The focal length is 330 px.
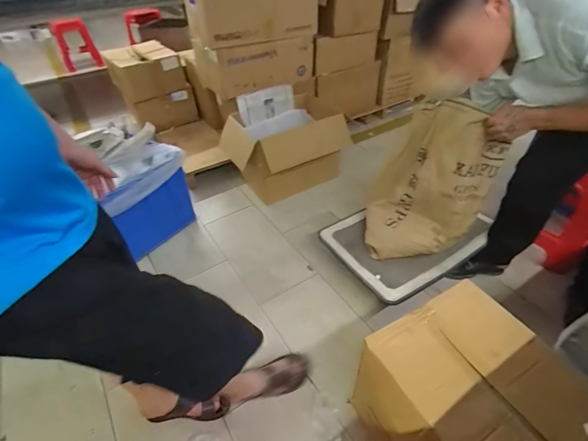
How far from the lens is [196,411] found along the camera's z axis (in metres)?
1.030

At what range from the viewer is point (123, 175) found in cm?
143.4

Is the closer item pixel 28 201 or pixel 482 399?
pixel 28 201

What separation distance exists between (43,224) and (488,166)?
4.072 ft

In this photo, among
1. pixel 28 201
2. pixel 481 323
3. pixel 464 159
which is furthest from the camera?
pixel 464 159

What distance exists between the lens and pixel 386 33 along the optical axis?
2.298 m

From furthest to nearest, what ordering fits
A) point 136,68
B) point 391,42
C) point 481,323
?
point 391,42
point 136,68
point 481,323

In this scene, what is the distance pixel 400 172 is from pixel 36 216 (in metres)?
1.192

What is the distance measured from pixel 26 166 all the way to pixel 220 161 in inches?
65.03

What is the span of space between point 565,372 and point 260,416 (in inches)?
32.64

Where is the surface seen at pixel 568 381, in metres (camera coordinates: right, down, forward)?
(0.593, 0.349, 0.721)

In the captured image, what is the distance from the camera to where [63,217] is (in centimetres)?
45.7

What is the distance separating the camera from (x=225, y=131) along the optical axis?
1.968 m

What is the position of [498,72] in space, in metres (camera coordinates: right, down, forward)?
(0.551, -0.398, 0.897)

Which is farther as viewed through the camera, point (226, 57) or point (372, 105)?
point (372, 105)

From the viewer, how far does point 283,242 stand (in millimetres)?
1583

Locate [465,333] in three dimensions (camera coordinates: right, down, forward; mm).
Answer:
(423, 279, 821)

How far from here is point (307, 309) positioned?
1.358 metres

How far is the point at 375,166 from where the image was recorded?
205.5cm

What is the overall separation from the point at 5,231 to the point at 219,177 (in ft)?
5.737

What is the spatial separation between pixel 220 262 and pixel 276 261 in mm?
260

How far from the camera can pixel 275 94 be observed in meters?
1.952
